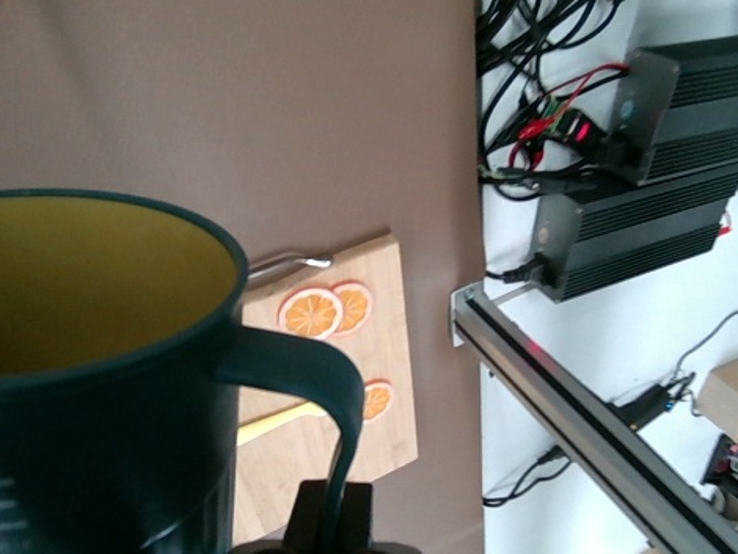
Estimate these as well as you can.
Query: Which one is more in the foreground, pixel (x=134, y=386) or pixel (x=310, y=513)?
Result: Pixel (x=134, y=386)
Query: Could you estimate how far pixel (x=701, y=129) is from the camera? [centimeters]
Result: 60.4cm
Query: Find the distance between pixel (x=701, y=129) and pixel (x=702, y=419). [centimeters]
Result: 80.5cm
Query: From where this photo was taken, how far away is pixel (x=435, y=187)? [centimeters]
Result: 54.9cm
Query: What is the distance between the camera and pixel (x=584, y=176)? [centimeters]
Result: 59.4cm
